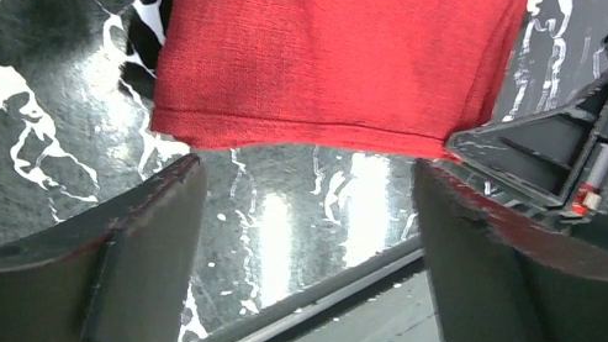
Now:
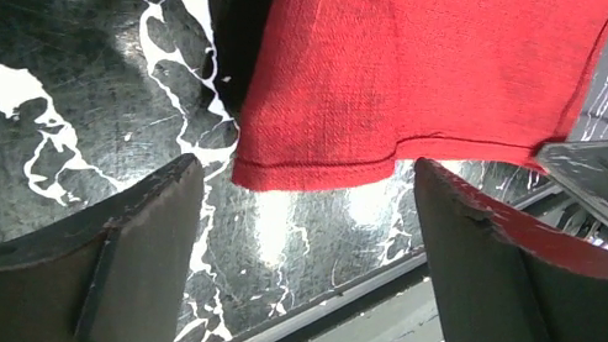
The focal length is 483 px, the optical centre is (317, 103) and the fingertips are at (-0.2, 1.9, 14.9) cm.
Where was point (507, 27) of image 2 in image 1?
[415, 25]
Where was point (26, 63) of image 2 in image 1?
[12, 62]
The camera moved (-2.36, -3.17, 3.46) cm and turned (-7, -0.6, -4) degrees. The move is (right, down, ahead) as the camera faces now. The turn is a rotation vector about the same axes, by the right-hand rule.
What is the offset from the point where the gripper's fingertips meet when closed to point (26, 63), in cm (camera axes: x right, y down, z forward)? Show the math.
Match in image 1: (12, 62)
Lens distortion: small
With the camera's turn undone = (12, 62) rotated by (7, 0.6, 4) degrees = (19, -19)
Parallax in y = -19 - 63 = -82 px
Pixels from centre = -19 - 103 = -122 px
Depth = (focal length * move down - pixels from centre * move ahead) / parallax = (483 * (-3.17) - (-122) * 3.46) / (-82) = (-1531.11 - (-422.12)) / (-82) = -1108.99 / (-82) = 13.5 cm
Right of the camera = (x - centre x) * depth / focal length = (26 - 317) * 13.5 / 483 = -8.1 cm
Down from the camera = (y - centre y) * depth / focal length = (63 - 103) * 13.5 / 483 = -1.1 cm
Offset = (right, down, depth) - fingertips = (-8.1, -1.1, 13.5) - (-0.2, 1.9, 14.9) = (-7.9, -3.0, -1.4) cm
Is that point where the fingertips would close? no
